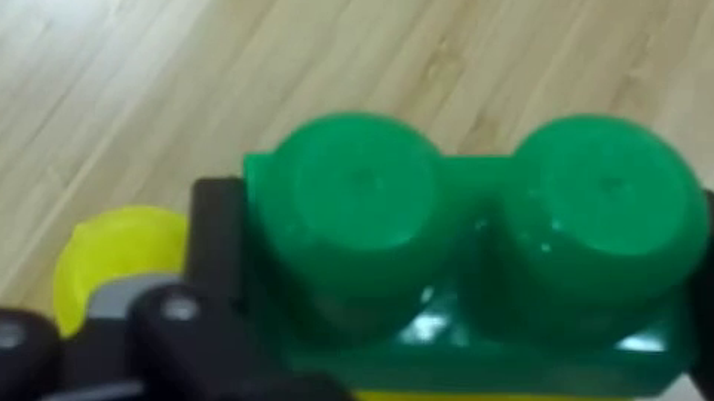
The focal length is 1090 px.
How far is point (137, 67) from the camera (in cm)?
25.0
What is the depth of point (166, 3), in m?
0.258
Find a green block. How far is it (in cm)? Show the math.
Location: (454, 272)
Endpoints: (248, 254), (700, 256)
Span in pixels = √((700 - 248)² + (256 - 254)²) = 452 px
Actual span ≈ 5.7 cm
Distance from the camera = focal length × actual span / span in pixels = 1090 × 5.7 / 452 = 13.7 cm
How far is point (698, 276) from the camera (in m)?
0.151
